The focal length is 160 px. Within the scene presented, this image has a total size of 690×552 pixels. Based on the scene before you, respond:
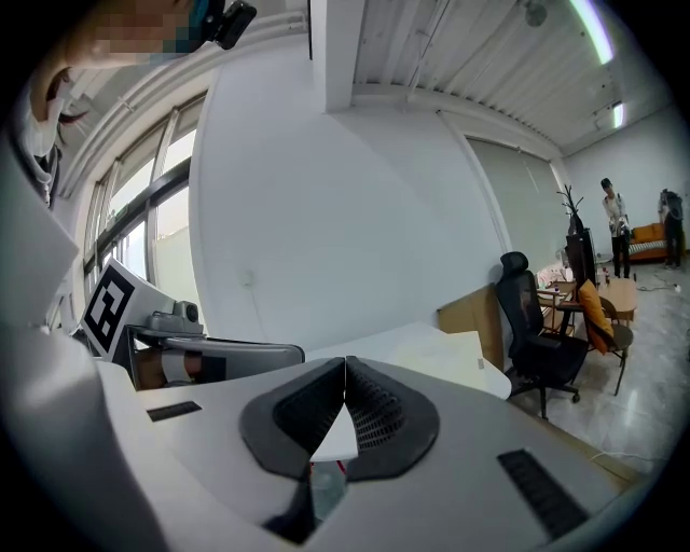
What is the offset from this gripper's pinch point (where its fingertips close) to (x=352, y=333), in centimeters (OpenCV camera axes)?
(3.8, 27.7, 78.6)

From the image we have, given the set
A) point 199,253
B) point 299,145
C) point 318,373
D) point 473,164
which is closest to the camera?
point 318,373

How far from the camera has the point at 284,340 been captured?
0.855m

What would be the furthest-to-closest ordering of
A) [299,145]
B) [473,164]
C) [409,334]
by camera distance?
[473,164] > [299,145] > [409,334]

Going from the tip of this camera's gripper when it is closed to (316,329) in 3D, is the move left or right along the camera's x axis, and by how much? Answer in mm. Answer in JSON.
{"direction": "left", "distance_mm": 161}

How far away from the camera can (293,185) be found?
0.913m

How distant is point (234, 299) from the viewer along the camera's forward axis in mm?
845

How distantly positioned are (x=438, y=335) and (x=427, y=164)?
3.954ft

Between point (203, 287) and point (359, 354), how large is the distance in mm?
999

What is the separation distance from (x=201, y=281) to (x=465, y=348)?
130.5cm

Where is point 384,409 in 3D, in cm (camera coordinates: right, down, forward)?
(1.8, 6.4, 6.4)

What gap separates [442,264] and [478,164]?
108.0 centimetres

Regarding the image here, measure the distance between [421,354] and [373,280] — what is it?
571 millimetres

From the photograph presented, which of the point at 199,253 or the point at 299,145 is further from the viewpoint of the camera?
the point at 299,145

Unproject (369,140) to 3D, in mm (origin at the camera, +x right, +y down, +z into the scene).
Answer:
(166, -989, 984)

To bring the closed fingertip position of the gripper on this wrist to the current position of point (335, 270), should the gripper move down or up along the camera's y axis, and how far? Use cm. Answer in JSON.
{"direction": "up", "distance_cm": 8.4}

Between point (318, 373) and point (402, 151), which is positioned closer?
point (318, 373)

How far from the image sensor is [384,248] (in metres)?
0.943

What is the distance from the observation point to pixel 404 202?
977mm

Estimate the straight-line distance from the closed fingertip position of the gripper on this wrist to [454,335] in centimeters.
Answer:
45.2

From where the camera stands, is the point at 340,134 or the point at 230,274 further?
the point at 340,134

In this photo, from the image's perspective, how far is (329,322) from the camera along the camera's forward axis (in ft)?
2.904

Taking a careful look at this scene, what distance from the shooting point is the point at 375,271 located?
0.929 m

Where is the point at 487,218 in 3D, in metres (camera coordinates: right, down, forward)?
(1.170, -0.475, 1.055)

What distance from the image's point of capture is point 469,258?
39.65 inches

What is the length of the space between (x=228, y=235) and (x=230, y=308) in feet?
1.471

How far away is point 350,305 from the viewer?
0.903m
